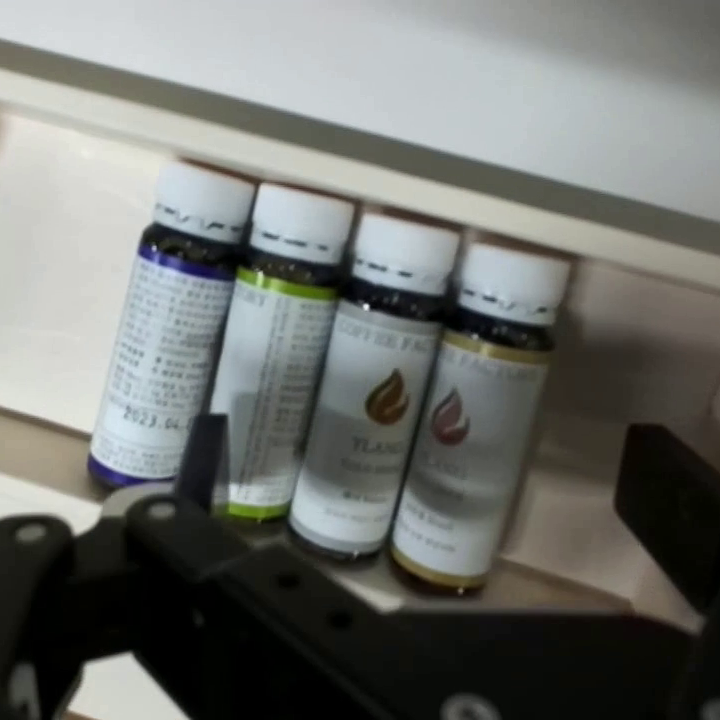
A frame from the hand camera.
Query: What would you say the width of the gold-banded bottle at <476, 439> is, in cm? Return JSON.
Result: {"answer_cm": 2.5}
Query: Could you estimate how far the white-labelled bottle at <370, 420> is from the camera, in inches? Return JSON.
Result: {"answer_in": 6.6}
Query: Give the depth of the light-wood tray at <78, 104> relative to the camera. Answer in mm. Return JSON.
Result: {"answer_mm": 165}
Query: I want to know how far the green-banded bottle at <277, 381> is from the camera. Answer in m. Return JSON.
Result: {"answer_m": 0.170}
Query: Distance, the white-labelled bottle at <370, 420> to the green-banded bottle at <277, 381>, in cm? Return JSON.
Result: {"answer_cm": 2.3}
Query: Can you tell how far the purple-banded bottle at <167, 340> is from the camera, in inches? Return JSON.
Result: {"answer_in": 6.7}
